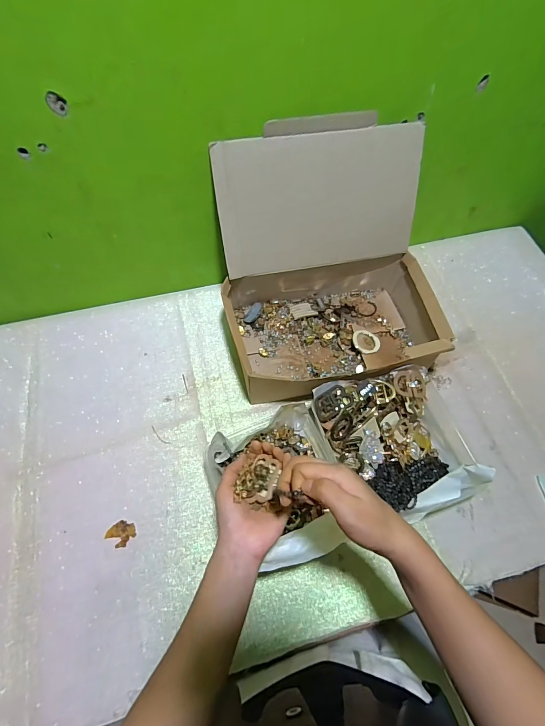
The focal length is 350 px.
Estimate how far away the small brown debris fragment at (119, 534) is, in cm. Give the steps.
Edge pixels: (114, 546), (135, 525)
Real span ~ 4.1 cm
Span in pixels = sqrt((135 - 114)**2 + (546 - 525)**2) = 30 px
Depth = focal length * real span / span in pixels = 350 * 4.1 / 30 = 47.8 cm
